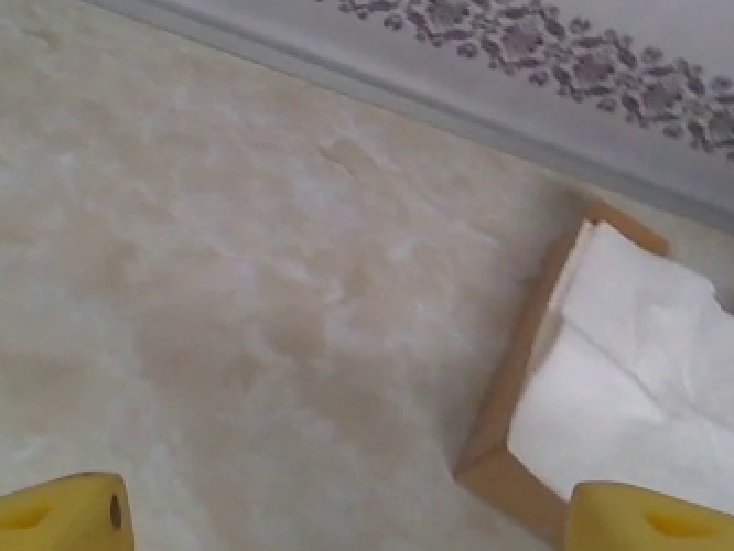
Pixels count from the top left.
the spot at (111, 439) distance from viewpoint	44.4 cm
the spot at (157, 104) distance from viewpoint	55.9 cm
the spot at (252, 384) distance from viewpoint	48.9 cm
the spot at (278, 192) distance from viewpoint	56.0 cm
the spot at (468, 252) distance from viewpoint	59.5 cm
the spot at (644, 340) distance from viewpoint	55.8 cm
